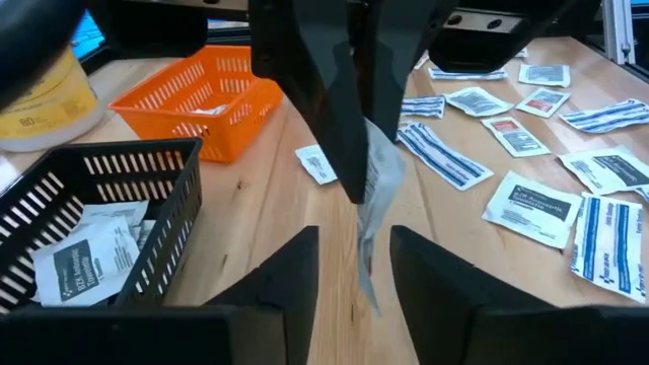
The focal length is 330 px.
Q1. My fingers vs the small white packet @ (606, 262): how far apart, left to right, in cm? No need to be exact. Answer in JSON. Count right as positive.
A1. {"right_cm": 16}

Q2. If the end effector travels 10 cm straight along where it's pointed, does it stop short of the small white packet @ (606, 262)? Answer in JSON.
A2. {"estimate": false}

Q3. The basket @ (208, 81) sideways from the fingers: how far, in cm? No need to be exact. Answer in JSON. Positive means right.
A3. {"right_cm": -15}

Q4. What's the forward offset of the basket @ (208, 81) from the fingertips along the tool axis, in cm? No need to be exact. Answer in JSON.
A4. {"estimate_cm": 31}

